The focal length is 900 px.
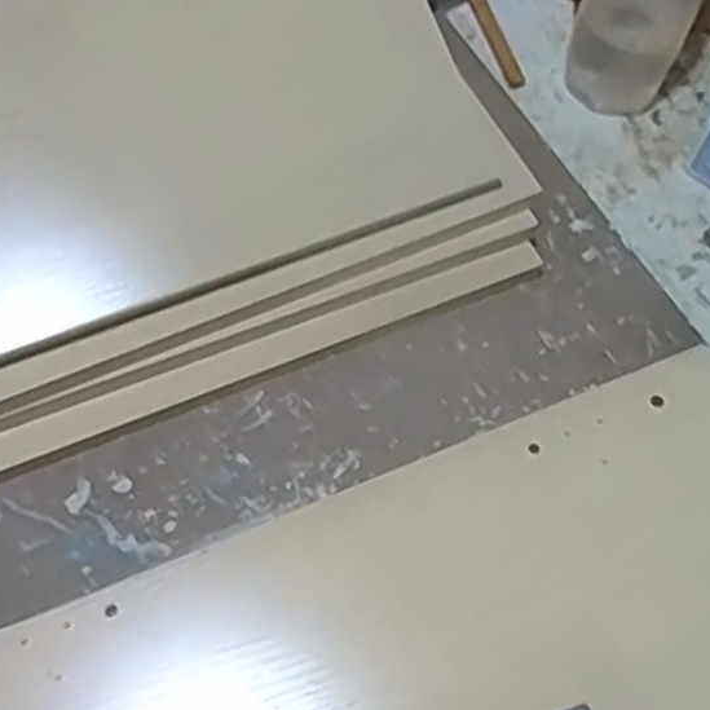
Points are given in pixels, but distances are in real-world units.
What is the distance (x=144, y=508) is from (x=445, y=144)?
27.5 cm

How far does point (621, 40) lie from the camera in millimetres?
639

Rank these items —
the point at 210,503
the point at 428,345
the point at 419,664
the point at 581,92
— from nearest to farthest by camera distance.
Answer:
the point at 419,664 < the point at 210,503 < the point at 428,345 < the point at 581,92

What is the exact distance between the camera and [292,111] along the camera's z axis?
52.6 centimetres

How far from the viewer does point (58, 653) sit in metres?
0.338

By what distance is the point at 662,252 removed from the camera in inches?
24.75

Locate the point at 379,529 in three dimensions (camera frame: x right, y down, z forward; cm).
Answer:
(1.0, 7.3, 37.0)

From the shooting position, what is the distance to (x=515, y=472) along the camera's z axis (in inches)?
15.30

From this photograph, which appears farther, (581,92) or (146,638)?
(581,92)

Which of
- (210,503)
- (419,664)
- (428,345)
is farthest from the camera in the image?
(428,345)

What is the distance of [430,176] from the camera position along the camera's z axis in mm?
547

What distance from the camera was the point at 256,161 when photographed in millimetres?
533

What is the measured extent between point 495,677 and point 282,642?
0.085 m

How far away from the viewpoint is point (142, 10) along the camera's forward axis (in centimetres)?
49.5

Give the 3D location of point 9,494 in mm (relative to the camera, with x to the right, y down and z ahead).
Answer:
(-196, 80, 504)

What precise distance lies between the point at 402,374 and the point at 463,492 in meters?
0.174

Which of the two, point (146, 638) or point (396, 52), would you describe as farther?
point (396, 52)

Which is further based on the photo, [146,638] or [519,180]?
[519,180]

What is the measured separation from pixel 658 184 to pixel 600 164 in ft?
0.143

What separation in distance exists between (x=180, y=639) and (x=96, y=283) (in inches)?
10.18

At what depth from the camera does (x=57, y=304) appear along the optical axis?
53.1 centimetres

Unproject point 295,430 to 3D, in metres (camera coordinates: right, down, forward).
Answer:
(-0.035, 0.045, 0.529)

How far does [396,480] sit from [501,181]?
243mm
